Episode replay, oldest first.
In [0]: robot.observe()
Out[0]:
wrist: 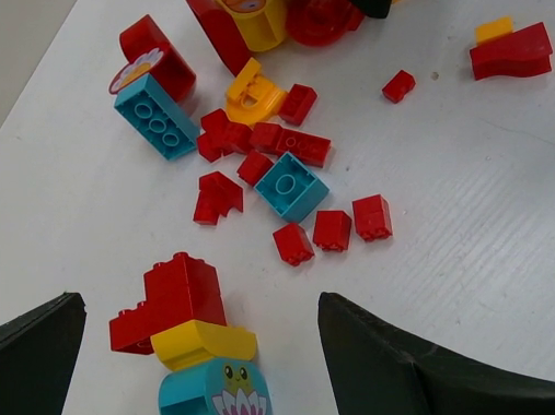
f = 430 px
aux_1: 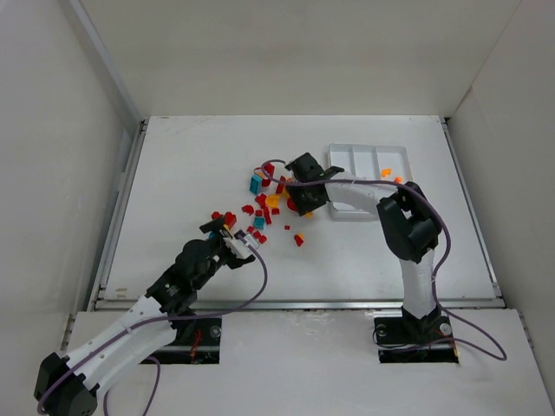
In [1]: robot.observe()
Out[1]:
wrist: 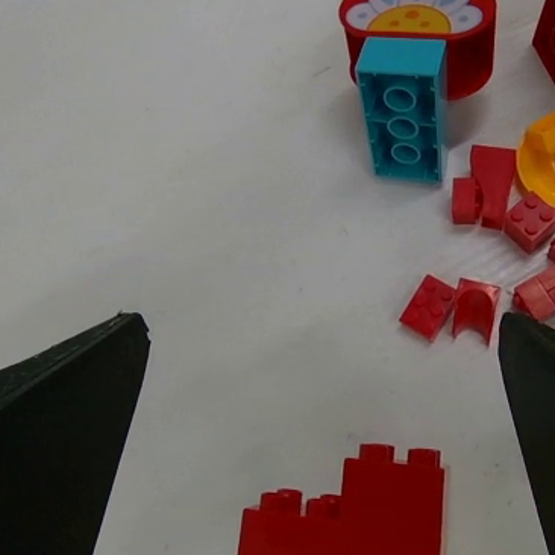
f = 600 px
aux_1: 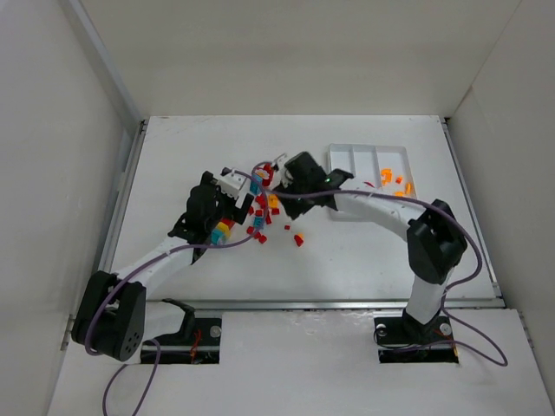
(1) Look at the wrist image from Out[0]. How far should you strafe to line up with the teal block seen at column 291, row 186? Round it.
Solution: Just about 0.05 meters right.
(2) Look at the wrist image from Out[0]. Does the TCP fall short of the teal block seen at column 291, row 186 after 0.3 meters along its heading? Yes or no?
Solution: No.
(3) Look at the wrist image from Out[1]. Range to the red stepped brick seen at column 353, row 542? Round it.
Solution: Depth: 0.18 meters.
